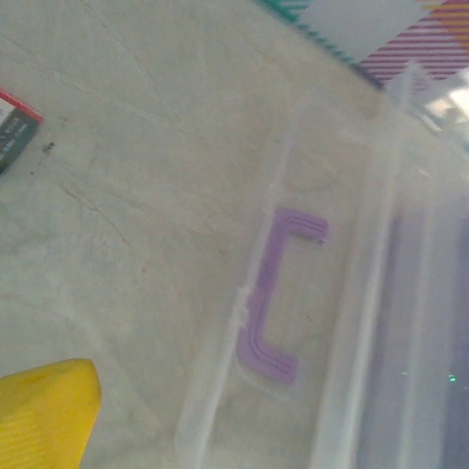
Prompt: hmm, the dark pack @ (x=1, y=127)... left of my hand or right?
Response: Left.

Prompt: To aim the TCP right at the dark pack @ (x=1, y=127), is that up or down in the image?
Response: Up.

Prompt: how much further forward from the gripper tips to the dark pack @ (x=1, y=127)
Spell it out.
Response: Twelve centimetres.

